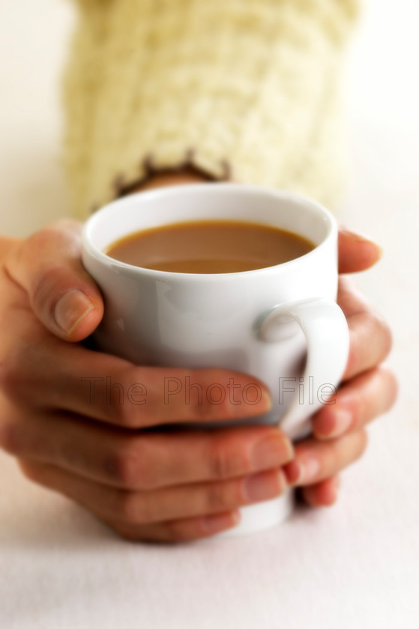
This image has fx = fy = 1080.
Determine whether the white ceramic mug is wider than 40 millimeters.
yep
What depth does the camera see the white ceramic mug at? Give it in mm.
354
